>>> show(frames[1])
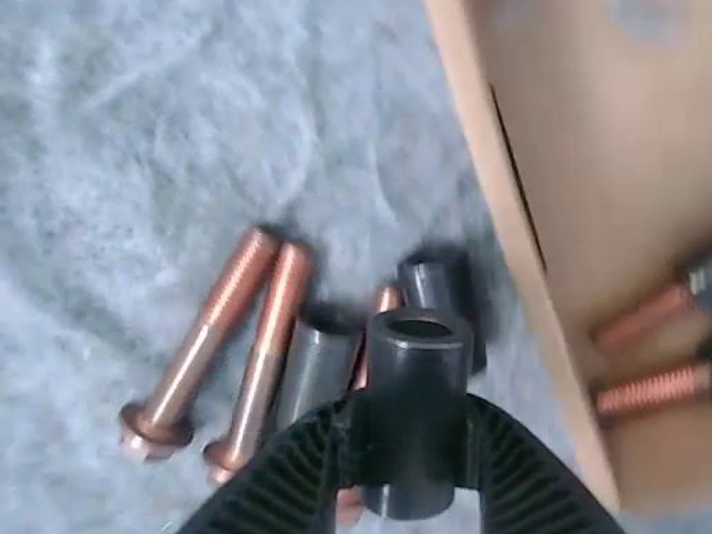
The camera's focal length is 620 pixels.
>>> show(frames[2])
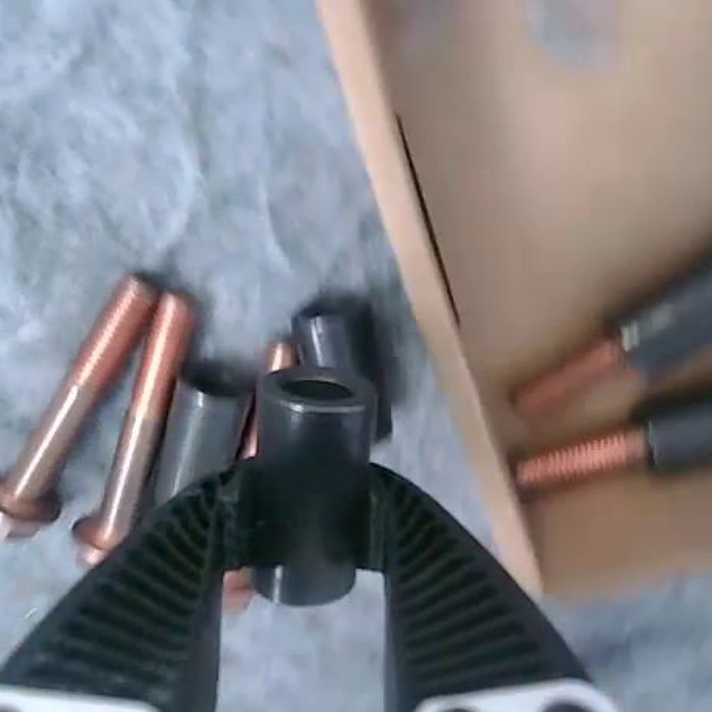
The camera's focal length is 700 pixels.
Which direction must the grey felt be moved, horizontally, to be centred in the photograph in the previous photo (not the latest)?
right
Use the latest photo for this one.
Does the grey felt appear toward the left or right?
left
